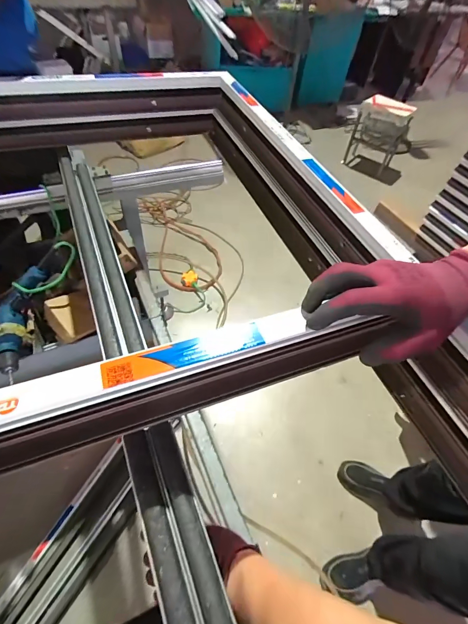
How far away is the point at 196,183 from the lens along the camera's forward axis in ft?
3.466

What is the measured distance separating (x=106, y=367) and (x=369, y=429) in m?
1.260

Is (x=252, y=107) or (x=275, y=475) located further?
(x=275, y=475)

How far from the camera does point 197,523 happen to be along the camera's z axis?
329mm

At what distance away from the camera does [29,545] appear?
1013mm

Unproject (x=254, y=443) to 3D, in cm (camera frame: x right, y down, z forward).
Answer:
(7.7, 50.3, 121.2)

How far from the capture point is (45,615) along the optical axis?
2.923 ft

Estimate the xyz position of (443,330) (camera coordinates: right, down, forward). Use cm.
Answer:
(20.6, 1.8, 31.1)

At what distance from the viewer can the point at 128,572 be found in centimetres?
91.3

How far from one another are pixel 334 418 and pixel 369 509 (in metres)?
0.325

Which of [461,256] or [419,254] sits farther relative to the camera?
[419,254]

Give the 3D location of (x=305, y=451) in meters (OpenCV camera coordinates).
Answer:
(0.275, 0.536, 1.221)

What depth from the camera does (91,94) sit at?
728 mm

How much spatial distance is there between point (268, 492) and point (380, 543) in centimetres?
36.1

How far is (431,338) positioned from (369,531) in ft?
3.423

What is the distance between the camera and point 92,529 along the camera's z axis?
1015 millimetres

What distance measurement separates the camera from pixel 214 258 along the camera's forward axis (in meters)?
1.740

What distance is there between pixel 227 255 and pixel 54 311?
1109 mm

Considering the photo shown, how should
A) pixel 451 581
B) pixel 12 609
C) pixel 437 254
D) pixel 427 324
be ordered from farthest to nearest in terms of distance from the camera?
1. pixel 437 254
2. pixel 12 609
3. pixel 451 581
4. pixel 427 324

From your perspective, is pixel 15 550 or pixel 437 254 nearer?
pixel 15 550

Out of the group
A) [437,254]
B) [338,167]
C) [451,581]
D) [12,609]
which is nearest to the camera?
[451,581]

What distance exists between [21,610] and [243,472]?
2.389 feet

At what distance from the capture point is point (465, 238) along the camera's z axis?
64.26 inches
